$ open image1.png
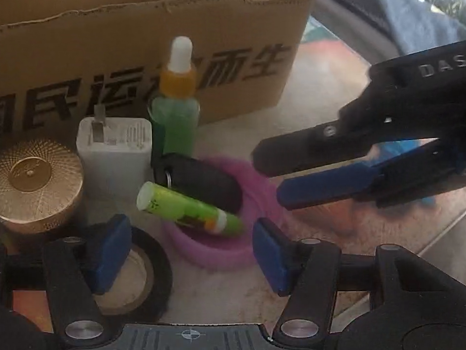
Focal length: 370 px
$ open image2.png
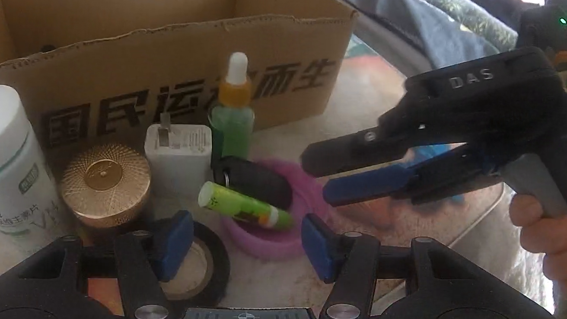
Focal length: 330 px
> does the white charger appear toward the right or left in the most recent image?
left
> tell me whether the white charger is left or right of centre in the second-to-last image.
left
